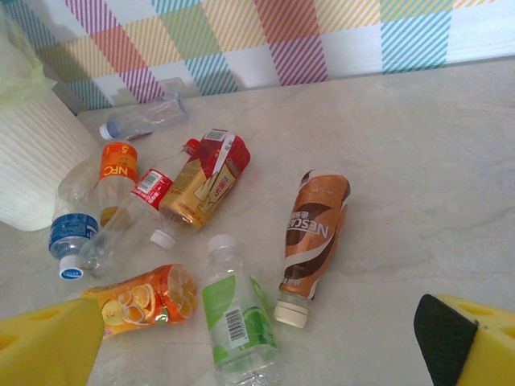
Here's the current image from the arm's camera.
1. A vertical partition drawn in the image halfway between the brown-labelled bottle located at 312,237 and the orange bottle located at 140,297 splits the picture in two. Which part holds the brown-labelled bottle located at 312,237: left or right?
Right.
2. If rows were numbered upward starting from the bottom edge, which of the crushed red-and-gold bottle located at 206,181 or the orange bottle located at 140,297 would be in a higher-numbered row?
The crushed red-and-gold bottle.
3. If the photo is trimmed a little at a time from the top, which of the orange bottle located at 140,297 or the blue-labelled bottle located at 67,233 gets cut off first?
The blue-labelled bottle.
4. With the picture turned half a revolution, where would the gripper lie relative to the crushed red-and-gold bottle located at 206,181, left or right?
Left.
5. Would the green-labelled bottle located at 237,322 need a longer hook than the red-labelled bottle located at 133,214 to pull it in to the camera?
No.
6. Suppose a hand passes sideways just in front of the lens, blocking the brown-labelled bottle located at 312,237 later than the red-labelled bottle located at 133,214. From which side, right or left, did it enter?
Left.
